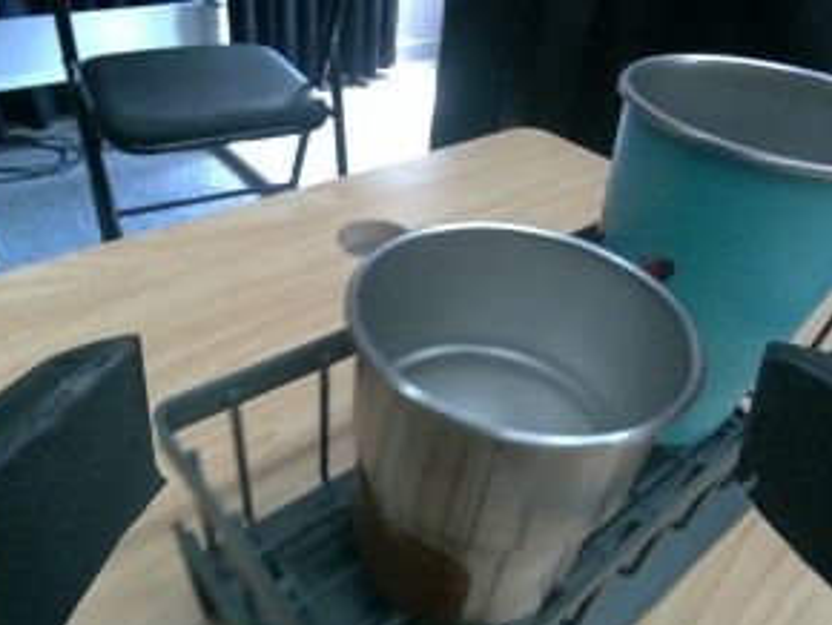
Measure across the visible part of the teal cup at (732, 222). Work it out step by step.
True size ~ 7.4 cm
Edge pixels: (620, 124), (821, 300)
Apparent size = sqrt((821 - 620)**2 + (300 - 124)**2) = 267 px
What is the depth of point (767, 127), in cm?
20.1
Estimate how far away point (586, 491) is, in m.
0.12
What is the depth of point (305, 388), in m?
0.30
